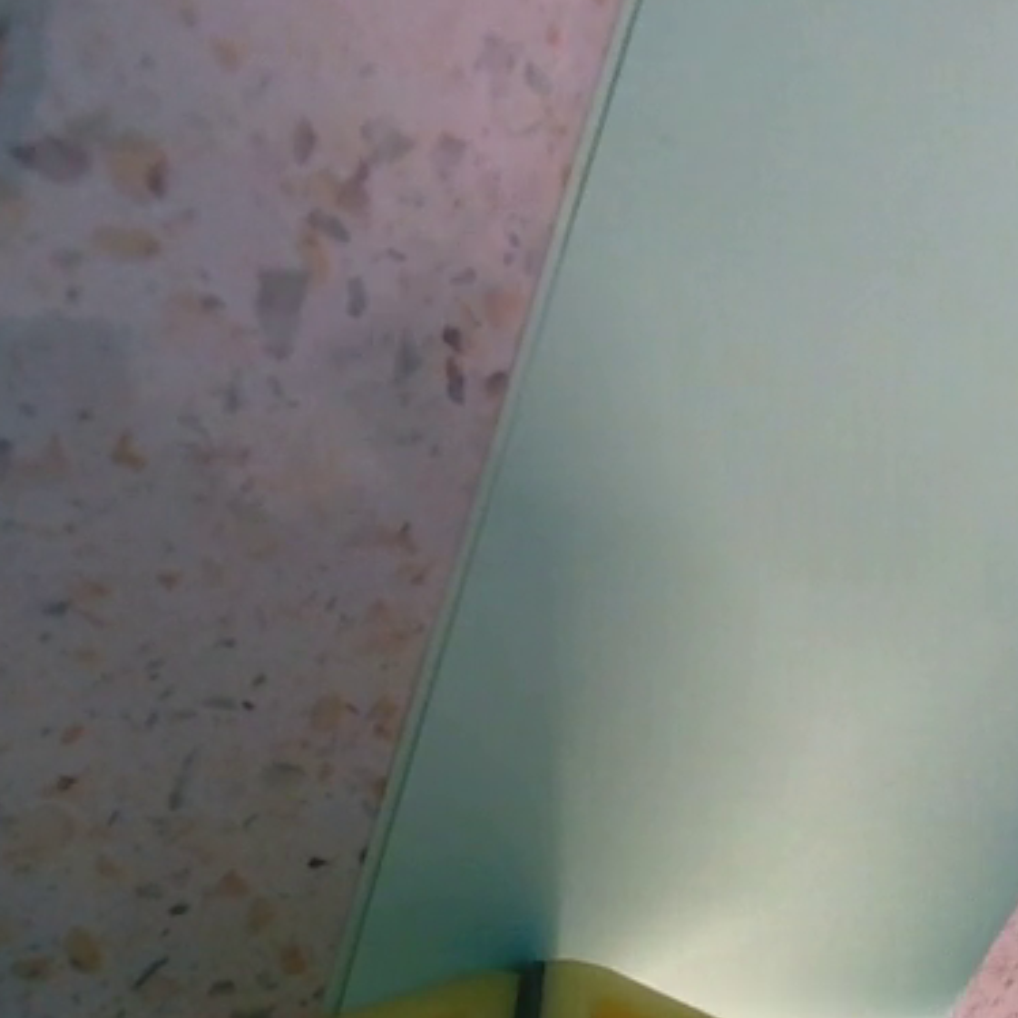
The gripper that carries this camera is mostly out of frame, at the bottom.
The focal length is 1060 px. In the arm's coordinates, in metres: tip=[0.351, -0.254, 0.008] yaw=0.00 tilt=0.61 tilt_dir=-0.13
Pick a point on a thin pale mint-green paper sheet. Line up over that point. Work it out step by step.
Thin pale mint-green paper sheet: pixel (943, 314)
Going straight down, the gripper lands at: (515, 1010)
Offset right in the image: about 0.040 m
Offset up in the image: about 0.055 m
Image right, in the arm's axes = (cos(yaw), sin(yaw)) = (cos(0.00), sin(0.00)) = (1.000, 0.000)
Image up, in the arm's axes = (-sin(yaw), cos(yaw)) = (0.000, 1.000)
Move = offset right * image right + offset up * image up = 0.040 * (1.000, 0.000) + 0.055 * (0.000, 1.000) = (0.040, 0.055) m
Target = tip + move = (0.351, -0.254) + (0.040, 0.055) = (0.391, -0.199) m
Distance to move = sqrt(0.040^2 + 0.055^2) = 0.068 m
Lined up before moving (within 0.02 m)? 0.068 >= 0.02, so no
